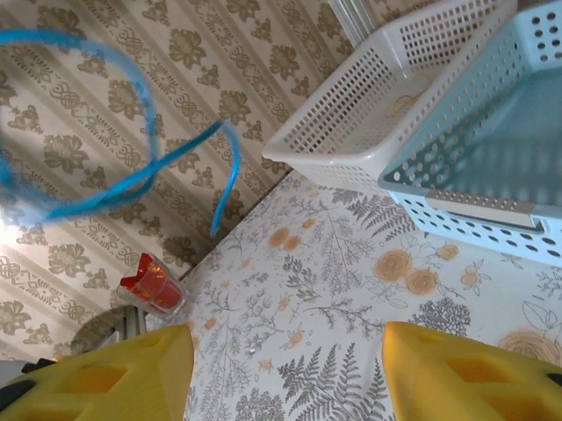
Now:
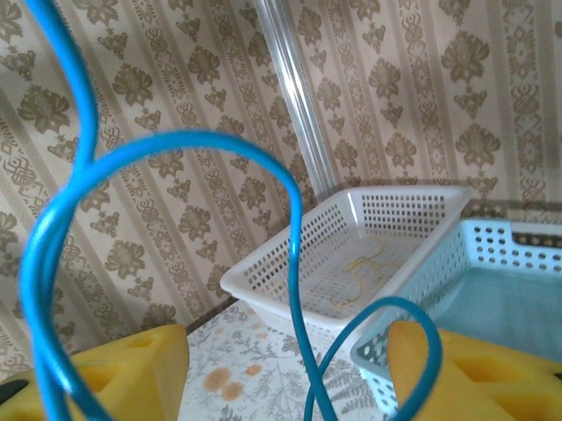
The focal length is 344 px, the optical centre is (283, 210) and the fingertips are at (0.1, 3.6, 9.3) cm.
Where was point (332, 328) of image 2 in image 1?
[360, 162]
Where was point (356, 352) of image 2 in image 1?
[383, 178]
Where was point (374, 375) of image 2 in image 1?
[405, 196]
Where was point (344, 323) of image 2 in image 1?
[369, 153]
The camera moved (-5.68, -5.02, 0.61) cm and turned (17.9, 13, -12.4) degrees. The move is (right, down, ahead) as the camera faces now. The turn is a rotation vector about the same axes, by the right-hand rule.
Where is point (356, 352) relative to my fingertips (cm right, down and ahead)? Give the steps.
Same point in image 1: (383, 178)
Lens distortion: small
Without the rotation = (383, 178) rotated by (-17.9, -13, 12.4) degrees = (297, 299)
Disparity in x = 297 − 356 = -59 px
Pixels from centre = 297 − 283 = 14 px
Depth = (focal length × move right − pixels from centre × move ahead) ÷ disparity = (344 × (-5.68) − 14 × 0.61) ÷ (-59) = (-1953.92 − 8.54) ÷ (-59) = -1962.46 ÷ (-59) = 33.3 cm
Right of the camera = (x − centre x) × depth ÷ focal length = (356 − 283) × 33.3 ÷ 344 = 7.1 cm
Down from the camera = (y − centre y) × depth ÷ focal length = (352 − 210) × 33.3 ÷ 344 = 13.7 cm
Offset = (right, down, depth) − fingertips = (7.1, 13.7, 33.3) − (0.1, 3.6, 9.3) = (7.0, 10.1, 24.0) cm
Would closing now pinch that exact spot? no
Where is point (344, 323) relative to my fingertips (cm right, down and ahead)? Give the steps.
Same point in image 1: (369, 153)
Lens distortion: small
Without the rotation = (369, 153) rotated by (-17.9, -13, 12.4) degrees = (288, 272)
Disparity in x = 288 − 344 = -56 px
Pixels from centre = 288 − 283 = 5 px
Depth = (focal length × move right − pixels from centre × move ahead) ÷ disparity = (344 × (-5.68) − 5 × 0.61) ÷ (-56) = (-1953.92 − 3.05) ÷ (-56) = -1956.97 ÷ (-56) = 34.9 cm
Right of the camera = (x − centre x) × depth ÷ focal length = (344 − 283) × 34.9 ÷ 344 = 6.2 cm
Down from the camera = (y − centre y) × depth ÷ focal length = (323 − 210) × 34.9 ÷ 344 = 11.5 cm
Offset = (right, down, depth) − fingertips = (6.2, 11.5, 34.9) − (0.1, 3.6, 9.3) = (6.1, 7.9, 25.6) cm
Would closing now pinch that exact spot? no
